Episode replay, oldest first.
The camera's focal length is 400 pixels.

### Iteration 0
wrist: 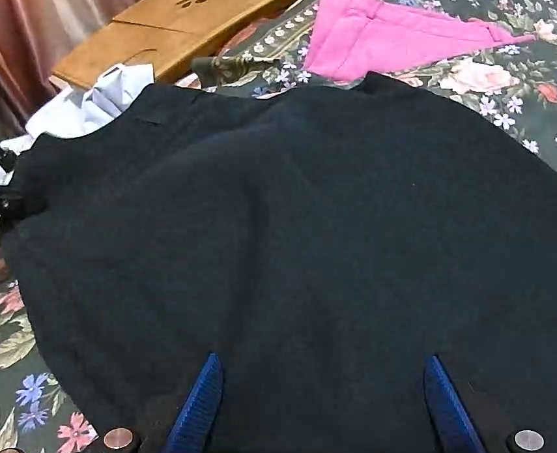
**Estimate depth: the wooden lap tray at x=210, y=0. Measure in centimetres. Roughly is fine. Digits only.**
63


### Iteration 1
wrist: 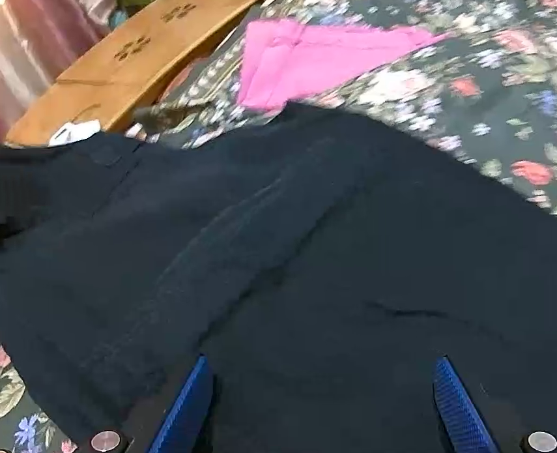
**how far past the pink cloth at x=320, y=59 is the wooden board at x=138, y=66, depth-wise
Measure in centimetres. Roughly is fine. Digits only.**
18

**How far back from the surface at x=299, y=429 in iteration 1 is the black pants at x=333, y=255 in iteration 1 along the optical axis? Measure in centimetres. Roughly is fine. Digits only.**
6

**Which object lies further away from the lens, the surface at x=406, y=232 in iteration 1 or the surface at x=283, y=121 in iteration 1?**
surface at x=283, y=121 in iteration 1

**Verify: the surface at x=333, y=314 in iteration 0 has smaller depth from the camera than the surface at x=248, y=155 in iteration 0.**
Yes

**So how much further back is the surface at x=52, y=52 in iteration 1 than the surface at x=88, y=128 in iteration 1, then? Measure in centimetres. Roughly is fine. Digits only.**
83

